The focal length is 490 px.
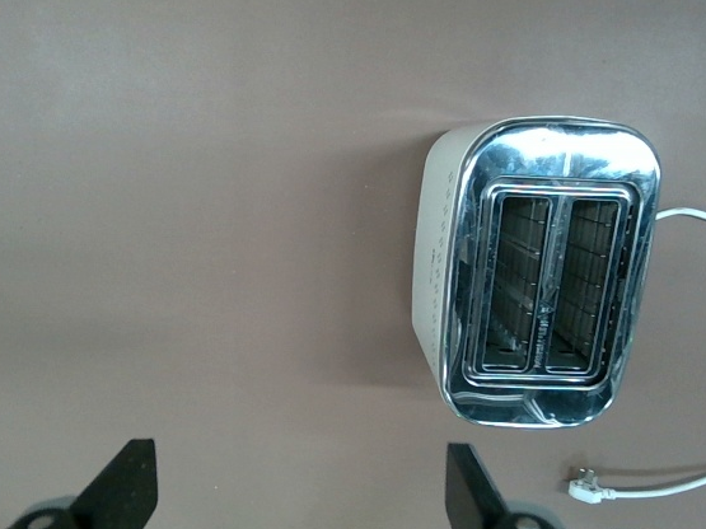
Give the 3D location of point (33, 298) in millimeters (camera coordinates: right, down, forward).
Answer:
(-366, 39, 547)

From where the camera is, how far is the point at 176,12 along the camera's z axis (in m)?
0.490

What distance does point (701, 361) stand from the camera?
598 millimetres

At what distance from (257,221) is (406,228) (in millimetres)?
164

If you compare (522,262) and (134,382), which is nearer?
(522,262)

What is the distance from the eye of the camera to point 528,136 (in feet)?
1.168

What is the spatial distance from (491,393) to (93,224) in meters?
0.446

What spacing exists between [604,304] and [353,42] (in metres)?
0.344

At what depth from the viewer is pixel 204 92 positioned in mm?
508

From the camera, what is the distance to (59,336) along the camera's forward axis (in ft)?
1.833

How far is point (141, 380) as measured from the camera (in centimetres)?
57.6

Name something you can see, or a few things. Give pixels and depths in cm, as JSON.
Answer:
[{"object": "toaster", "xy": [547, 279], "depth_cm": 38.9}]

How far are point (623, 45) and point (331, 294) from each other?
40.2cm

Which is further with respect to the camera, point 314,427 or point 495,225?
point 314,427

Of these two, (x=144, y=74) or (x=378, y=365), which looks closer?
(x=144, y=74)

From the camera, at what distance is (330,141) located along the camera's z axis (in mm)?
524

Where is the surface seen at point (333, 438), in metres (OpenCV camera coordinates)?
(-0.024, 0.215, 0.605)

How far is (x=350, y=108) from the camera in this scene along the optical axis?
0.517 m
